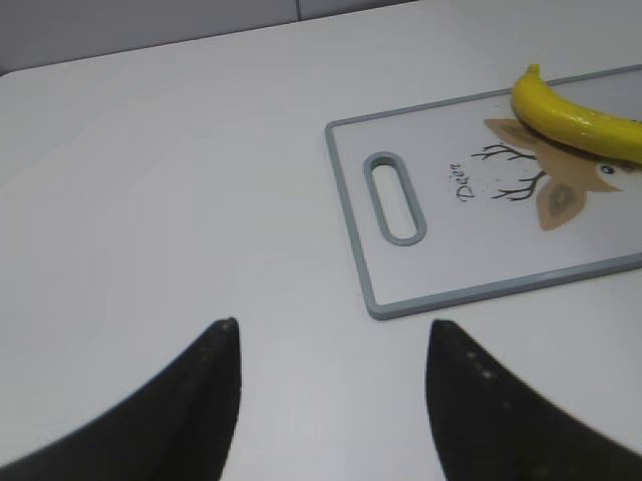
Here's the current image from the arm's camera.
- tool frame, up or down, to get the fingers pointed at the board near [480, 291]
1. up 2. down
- 2
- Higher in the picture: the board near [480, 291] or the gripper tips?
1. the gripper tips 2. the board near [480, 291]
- 2
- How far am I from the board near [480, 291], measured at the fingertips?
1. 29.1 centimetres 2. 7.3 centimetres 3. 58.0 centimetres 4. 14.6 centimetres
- 1
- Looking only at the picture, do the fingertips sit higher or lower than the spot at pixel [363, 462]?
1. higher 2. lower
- 1
